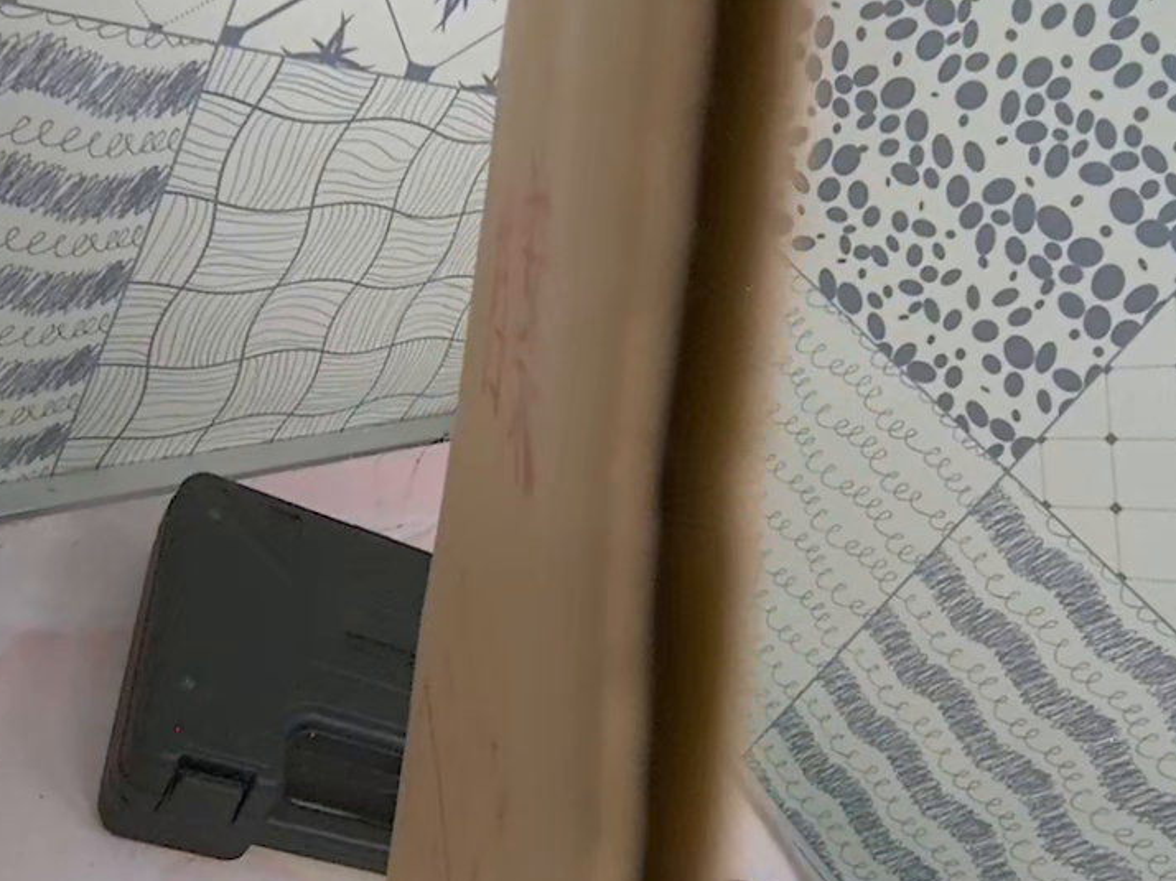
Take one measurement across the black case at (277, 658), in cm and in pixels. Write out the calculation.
Actual span ≈ 18.0 cm
Edge pixels: (236, 856), (309, 513)
Apparent span = sqrt((309 - 236)^2 + (856 - 513)^2) = 351 px
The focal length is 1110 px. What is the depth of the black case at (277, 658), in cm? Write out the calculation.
Distance = focal length * actual span / apparent span = 1110 * 18.0 / 351 = 56.9 cm
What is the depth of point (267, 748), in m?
0.507
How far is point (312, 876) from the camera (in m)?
0.549
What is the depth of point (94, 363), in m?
0.623
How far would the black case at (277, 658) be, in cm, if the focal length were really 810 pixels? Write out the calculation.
Distance = focal length * actual span / apparent span = 810 * 18.0 / 351 = 41.5 cm
